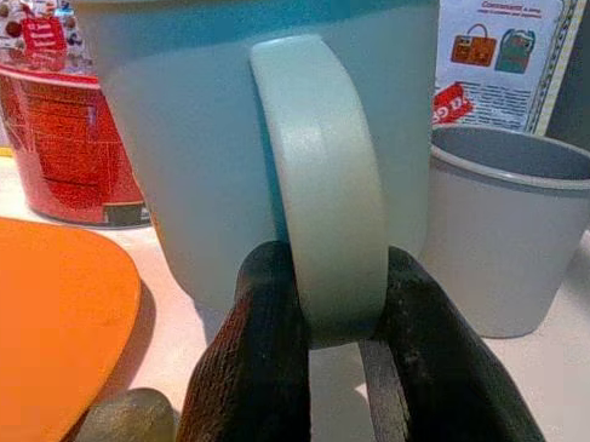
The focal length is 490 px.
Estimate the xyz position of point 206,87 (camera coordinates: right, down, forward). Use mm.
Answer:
(-16, -24, 88)

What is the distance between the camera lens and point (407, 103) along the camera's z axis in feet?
0.345

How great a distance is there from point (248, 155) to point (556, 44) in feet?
0.712

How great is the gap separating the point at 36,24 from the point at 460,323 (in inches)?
14.45

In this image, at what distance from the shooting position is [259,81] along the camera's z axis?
0.255ft

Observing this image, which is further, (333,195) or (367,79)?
(367,79)

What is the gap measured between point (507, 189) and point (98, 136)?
0.199 m

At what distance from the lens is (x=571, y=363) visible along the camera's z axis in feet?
0.693

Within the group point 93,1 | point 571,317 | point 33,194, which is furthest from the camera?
point 33,194

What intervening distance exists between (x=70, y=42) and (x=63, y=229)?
0.175m

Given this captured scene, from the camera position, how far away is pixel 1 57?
0.268 meters

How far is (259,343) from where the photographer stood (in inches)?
2.57

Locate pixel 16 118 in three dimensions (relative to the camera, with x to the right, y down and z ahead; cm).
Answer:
(-15.0, -5.5, 26.1)

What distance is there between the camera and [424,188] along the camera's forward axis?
0.131 metres

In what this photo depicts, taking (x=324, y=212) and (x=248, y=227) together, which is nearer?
(x=324, y=212)

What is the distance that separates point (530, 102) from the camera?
25.5cm

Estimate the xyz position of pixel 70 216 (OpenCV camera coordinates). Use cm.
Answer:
(-12.8, -0.3, 27.7)

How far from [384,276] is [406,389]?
0.057ft

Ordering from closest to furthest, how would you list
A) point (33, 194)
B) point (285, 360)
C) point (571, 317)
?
point (285, 360) → point (571, 317) → point (33, 194)

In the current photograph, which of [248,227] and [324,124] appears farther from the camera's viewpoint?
[248,227]

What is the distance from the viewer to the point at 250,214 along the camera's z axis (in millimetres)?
102

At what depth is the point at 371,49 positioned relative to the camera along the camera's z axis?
8.9cm

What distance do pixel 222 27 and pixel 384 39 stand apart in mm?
30
